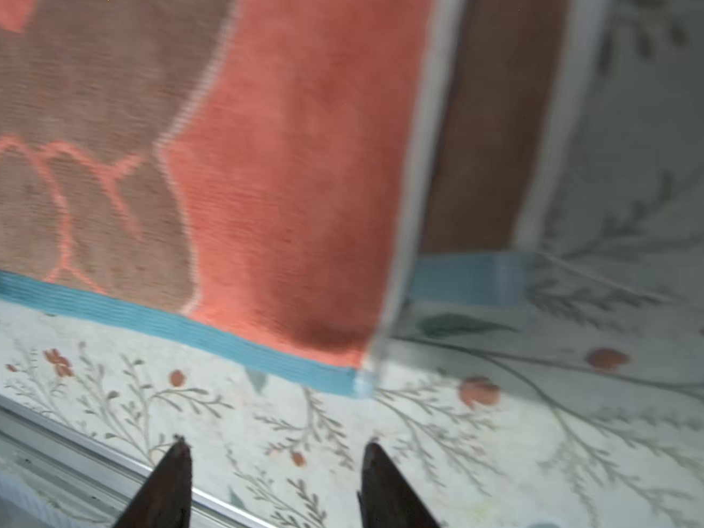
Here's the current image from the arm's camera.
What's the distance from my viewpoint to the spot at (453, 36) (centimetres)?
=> 8.2 cm
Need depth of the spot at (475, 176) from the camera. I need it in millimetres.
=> 93 mm
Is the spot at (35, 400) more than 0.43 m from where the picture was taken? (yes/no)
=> no
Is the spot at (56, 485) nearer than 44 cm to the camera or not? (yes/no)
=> yes
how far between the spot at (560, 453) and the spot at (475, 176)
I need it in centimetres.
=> 8.4 cm
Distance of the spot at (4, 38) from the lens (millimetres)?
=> 89 mm
